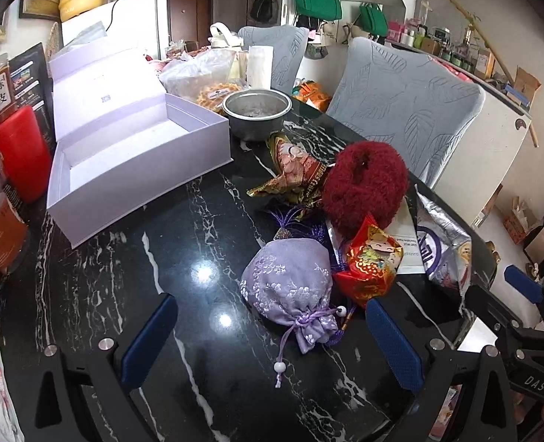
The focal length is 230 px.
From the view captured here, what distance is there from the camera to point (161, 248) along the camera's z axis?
18.7 centimetres

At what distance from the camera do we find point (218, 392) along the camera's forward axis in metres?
0.113

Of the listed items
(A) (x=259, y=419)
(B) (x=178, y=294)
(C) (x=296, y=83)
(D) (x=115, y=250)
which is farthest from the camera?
(C) (x=296, y=83)

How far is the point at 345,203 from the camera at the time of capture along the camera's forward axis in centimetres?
16.4

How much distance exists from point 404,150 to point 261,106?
384 mm

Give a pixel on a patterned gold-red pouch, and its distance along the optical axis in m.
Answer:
(295, 165), 0.196 m

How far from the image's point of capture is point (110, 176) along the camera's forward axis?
0.175 m

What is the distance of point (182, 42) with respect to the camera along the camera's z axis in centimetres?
63.0

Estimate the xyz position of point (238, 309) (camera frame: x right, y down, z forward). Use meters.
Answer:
(-0.024, 0.064, 0.155)

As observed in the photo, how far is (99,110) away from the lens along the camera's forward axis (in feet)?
0.913

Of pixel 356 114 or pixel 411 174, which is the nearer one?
pixel 411 174

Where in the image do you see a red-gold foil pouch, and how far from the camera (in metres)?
(369, 262), 0.147 metres

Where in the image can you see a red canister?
(21,152)

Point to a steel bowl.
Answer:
[257,113]

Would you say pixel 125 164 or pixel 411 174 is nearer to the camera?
pixel 125 164

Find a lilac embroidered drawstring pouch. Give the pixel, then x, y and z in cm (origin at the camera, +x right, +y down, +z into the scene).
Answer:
(289,286), at (1.1, 3.9, 13.3)

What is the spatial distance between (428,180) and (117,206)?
1.991ft

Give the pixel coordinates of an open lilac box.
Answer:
[133,156]

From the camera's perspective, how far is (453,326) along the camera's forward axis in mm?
142

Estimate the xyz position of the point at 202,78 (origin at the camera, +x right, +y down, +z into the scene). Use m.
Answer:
(-0.125, -0.258, 0.341)

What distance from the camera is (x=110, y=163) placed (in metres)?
0.275

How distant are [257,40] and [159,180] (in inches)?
33.89

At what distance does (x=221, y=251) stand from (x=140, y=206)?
113 mm
